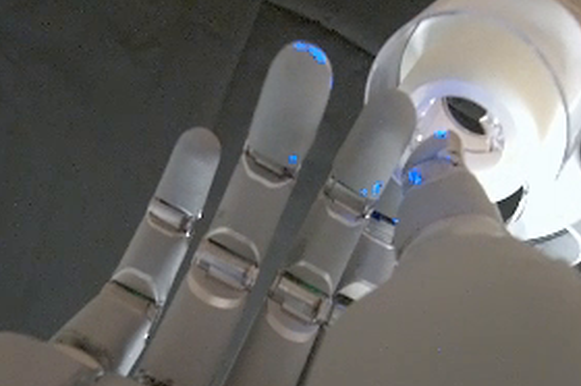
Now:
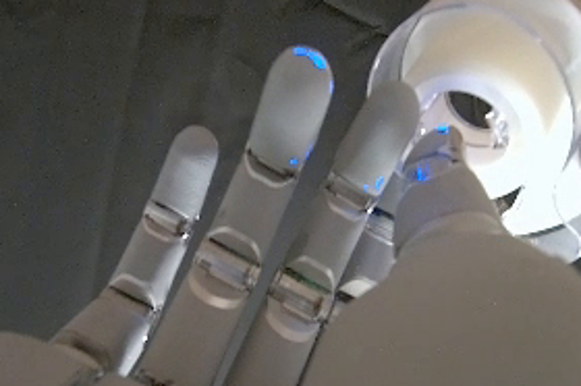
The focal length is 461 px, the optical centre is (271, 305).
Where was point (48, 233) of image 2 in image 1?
[126, 233]
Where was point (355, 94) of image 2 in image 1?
hidden
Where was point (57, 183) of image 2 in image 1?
[140, 192]
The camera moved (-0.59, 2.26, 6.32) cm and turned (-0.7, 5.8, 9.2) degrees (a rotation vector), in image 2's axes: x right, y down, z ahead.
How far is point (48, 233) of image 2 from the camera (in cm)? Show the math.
Same point in image 1: (126, 233)
Lens distortion: small
With the camera's turn undone = (126, 233) rotated by (0.7, -5.8, -9.2) degrees = (62, 253)
Shift in y = 253 − 233 = 20 px
Pixels from centre = 253 − 305 = -52 px
Depth = (focal length × move down − pixels from centre × move ahead) ÷ shift = (461 × 2.26 − (-52) × 6.32) ÷ 20 = (1041.86 − (-328.64)) ÷ 20 = 1370.5 ÷ 20 = 68.5 cm
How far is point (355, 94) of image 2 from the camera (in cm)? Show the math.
Same point in image 1: hidden, so can't triangulate
Estimated depth ≈ 58.8 cm
